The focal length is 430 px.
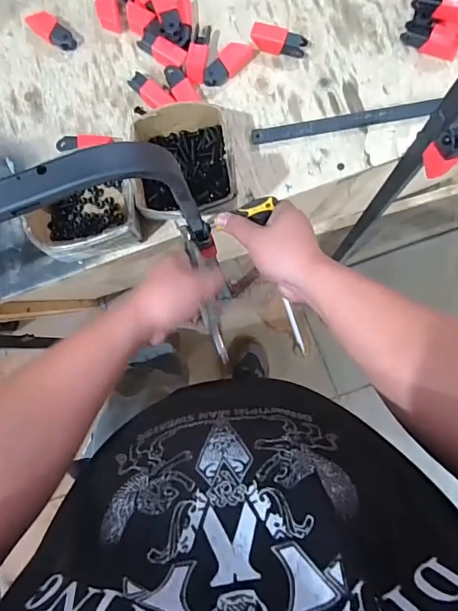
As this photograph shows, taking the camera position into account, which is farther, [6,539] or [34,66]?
[34,66]

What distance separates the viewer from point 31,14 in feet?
2.054

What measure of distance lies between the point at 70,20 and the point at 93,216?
346mm

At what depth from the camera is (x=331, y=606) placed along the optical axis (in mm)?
231

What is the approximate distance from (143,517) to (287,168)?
1.691 ft

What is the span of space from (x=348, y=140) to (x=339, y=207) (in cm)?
45.4

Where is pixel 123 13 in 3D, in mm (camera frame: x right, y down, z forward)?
(-173, -480, 635)

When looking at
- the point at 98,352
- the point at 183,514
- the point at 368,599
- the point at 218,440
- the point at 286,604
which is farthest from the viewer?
the point at 98,352

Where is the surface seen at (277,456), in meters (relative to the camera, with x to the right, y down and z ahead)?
(0.031, 0.099, 0.313)

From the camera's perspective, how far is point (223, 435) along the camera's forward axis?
0.339 metres

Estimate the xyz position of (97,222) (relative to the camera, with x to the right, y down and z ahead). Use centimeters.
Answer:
(-20.5, -13.0, 63.7)

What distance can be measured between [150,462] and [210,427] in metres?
0.052

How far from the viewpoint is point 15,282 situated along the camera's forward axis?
640 mm

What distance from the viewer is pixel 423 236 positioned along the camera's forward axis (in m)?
1.430

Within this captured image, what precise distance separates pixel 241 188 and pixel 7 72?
1.450ft

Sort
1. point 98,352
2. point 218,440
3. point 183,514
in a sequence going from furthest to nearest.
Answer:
point 98,352 → point 218,440 → point 183,514

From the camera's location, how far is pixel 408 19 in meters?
0.652

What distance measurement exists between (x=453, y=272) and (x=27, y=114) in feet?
4.278

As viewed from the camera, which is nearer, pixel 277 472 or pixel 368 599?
pixel 368 599

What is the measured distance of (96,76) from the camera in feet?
2.111

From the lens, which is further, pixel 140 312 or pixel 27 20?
pixel 27 20

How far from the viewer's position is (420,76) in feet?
2.163

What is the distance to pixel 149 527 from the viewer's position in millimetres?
287
